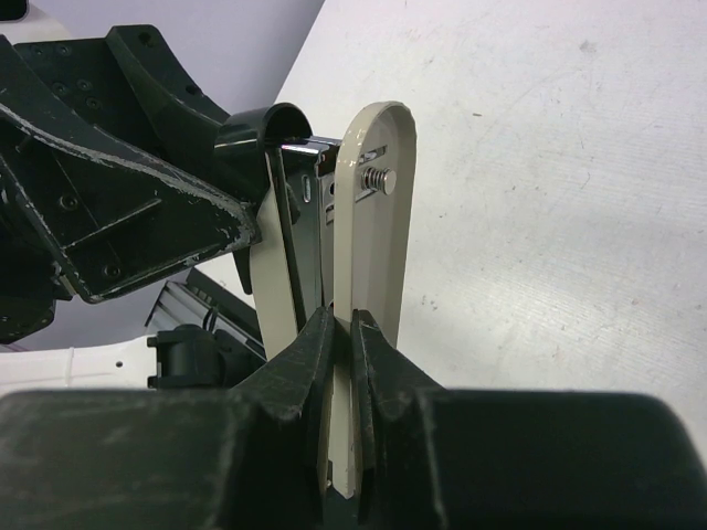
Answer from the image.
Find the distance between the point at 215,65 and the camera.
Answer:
About 28.8 inches.
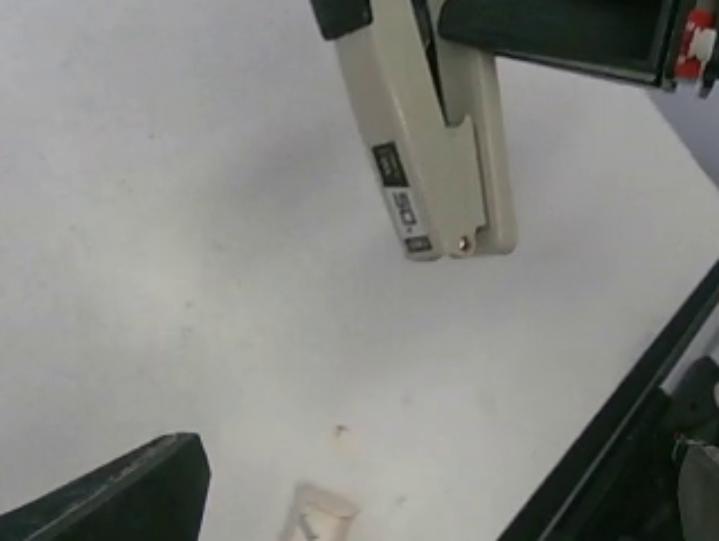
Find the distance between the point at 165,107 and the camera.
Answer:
About 19.8 inches.
